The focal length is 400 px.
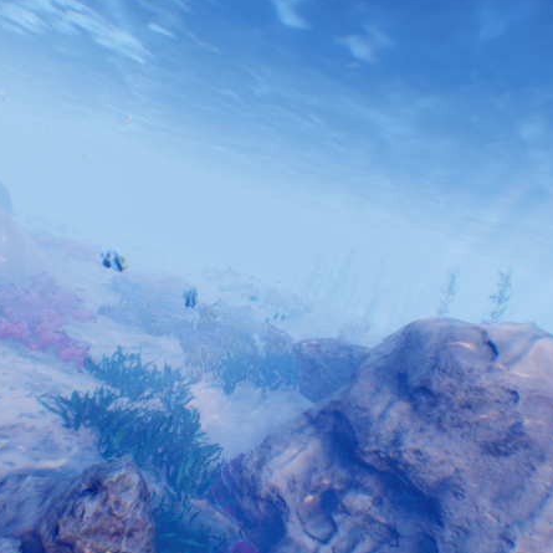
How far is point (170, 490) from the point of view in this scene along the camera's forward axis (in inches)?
327

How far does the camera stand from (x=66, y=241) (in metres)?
27.3

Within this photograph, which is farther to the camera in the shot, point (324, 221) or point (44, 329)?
point (324, 221)

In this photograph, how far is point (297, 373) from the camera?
1388 cm

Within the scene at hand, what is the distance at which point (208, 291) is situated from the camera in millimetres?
35333

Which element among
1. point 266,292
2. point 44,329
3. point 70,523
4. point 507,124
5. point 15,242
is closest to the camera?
point 70,523

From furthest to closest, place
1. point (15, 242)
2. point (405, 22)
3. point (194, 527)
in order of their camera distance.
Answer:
1. point (15, 242)
2. point (405, 22)
3. point (194, 527)

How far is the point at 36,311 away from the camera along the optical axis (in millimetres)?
14990

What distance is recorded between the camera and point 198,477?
29.3 ft

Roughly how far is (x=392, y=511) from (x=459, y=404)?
2.31m

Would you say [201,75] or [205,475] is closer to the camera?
[205,475]

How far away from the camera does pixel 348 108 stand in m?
19.9

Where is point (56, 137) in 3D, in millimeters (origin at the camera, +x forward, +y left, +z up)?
(75286, 42885, 26660)

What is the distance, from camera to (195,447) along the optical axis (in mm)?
10314

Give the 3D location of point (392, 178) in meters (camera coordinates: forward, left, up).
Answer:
(30.40, -7.99, 6.80)

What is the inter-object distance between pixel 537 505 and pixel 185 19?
58.7ft

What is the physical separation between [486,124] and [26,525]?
1963 cm

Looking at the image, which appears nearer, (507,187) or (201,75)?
(201,75)

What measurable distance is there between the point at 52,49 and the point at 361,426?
2746 cm

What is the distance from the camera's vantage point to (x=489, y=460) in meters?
6.65

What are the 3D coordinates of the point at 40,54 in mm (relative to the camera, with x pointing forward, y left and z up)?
(25389, 15301, 14182)

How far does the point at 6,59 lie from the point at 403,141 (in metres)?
28.9

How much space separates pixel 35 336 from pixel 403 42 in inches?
603
